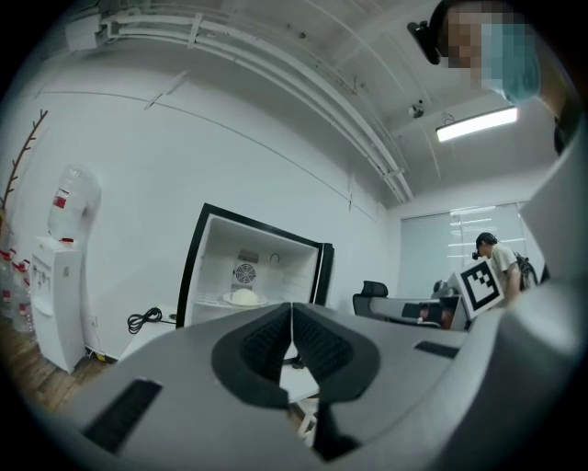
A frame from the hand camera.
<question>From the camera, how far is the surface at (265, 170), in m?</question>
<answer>Its depth is about 1.161 m.</answer>
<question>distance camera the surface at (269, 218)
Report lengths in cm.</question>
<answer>Its depth is about 112.8 cm.</answer>
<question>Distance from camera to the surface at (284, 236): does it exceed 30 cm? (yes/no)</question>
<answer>yes</answer>
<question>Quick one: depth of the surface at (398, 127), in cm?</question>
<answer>About 170.1 cm.</answer>
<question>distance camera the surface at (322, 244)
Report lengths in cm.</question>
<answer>The camera is 49.7 cm from the surface at (322, 244).</answer>
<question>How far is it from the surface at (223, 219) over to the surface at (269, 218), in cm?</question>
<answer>Roughly 79.4 cm.</answer>
